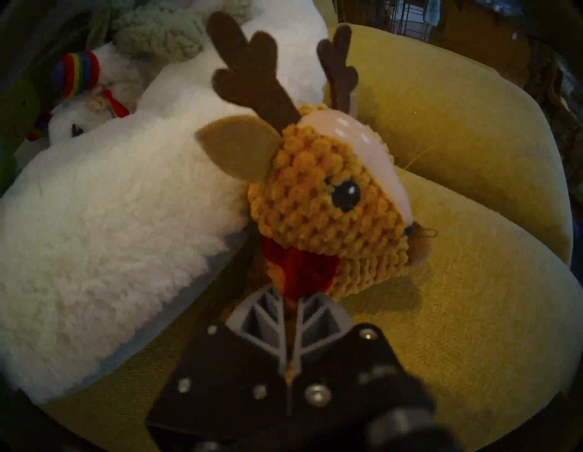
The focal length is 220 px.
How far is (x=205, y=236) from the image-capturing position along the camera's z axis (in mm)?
88

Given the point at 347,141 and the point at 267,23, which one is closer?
the point at 347,141

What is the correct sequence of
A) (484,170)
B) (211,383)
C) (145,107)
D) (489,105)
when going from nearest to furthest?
(211,383)
(145,107)
(484,170)
(489,105)

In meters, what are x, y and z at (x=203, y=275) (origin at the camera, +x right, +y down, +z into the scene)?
(-0.037, 0.021, 0.093)

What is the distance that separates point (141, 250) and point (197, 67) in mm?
100

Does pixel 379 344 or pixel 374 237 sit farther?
pixel 374 237

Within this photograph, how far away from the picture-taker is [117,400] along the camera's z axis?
0.380ft

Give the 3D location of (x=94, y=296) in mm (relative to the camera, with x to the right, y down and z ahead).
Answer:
(-66, 23, 63)

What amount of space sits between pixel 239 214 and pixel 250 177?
23mm

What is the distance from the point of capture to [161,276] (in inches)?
3.06

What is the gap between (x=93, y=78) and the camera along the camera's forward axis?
10.4cm

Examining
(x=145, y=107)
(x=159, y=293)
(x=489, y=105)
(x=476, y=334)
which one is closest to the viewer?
(x=159, y=293)

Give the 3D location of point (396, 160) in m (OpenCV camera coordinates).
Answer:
(0.141, -0.090, 0.286)

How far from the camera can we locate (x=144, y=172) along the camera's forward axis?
0.248 feet

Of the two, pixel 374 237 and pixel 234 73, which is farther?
pixel 374 237

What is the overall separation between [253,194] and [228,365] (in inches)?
2.42

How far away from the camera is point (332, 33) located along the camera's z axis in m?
0.511

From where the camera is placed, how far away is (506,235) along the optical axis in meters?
0.176

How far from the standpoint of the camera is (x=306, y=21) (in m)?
0.137

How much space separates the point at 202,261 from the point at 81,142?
2.92 inches

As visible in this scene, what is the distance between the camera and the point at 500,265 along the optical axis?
0.156 meters

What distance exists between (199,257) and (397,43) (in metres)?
0.660

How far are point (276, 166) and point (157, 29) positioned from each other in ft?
0.396
